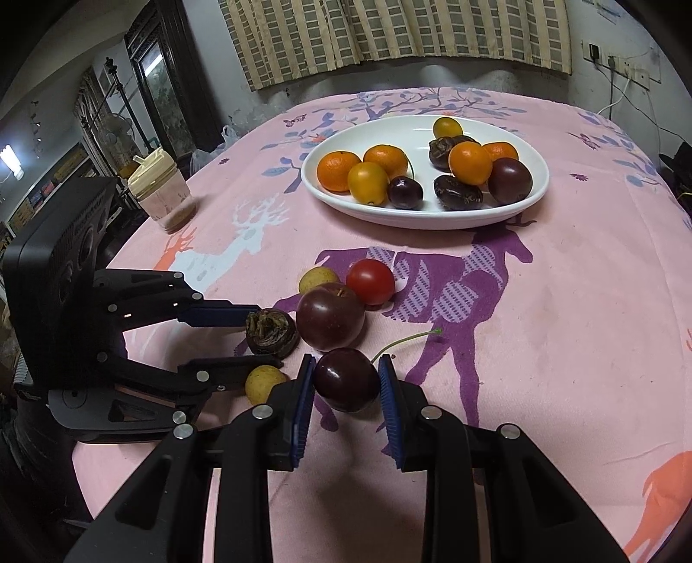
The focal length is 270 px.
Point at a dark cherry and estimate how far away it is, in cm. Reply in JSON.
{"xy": [344, 378], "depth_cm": 10.7}
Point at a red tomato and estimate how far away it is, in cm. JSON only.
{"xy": [368, 278], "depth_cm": 15.7}
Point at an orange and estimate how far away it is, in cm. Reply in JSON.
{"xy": [469, 161], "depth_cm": 16.6}
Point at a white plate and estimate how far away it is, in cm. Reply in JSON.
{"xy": [409, 134], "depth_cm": 30.7}
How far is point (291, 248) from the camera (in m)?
0.23
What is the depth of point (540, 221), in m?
0.18
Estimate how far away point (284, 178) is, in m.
0.33
